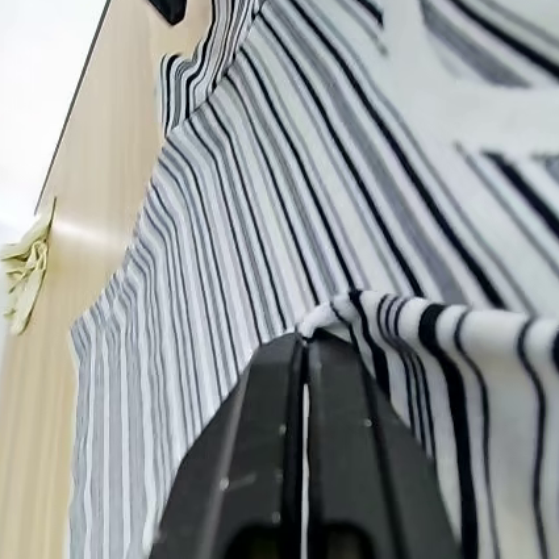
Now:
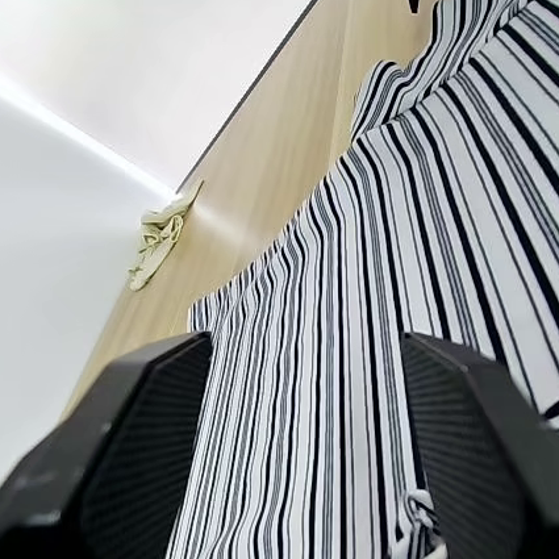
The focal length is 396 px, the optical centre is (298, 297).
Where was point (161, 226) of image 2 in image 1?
[23, 258]
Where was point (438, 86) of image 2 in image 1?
[221, 76]
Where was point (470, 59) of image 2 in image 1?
[240, 48]
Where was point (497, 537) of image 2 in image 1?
on the gripper
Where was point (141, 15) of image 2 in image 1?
out of view
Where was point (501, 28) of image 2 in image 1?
[256, 14]
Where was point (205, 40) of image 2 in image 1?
[10, 47]
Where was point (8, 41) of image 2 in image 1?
out of view
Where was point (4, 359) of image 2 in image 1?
out of view
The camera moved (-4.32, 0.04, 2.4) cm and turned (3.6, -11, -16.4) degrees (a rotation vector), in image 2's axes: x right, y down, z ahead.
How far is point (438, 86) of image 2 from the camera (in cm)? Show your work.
In image 1: (221, 76)
Lens distortion: small
With the camera's turn undone = (221, 76) rotated by (-3.6, 11, 16.4) degrees = (358, 107)
Disparity in x = 358 - 438 = -80 px
Pixels from centre = 358 - 298 = 60 px
Depth = (focal length * move right - pixels from centre * move ahead) / disparity = (396 * (-4.32) - 60 * 2.4) / (-80) = (-1710.72 - 144) / (-80) = -1854.72 / (-80) = 23.2 cm
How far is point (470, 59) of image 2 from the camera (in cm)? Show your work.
In image 1: (240, 48)
Lens distortion: small
With the camera's turn undone = (240, 48) rotated by (-3.6, 11, 16.4) degrees = (383, 84)
Disparity in x = 383 - 470 = -87 px
Pixels from centre = 383 - 298 = 85 px
Depth = (focal length * move right - pixels from centre * move ahead) / disparity = (396 * (-4.32) - 85 * 2.4) / (-87) = (-1710.72 - 204) / (-87) = -1914.72 / (-87) = 22.0 cm
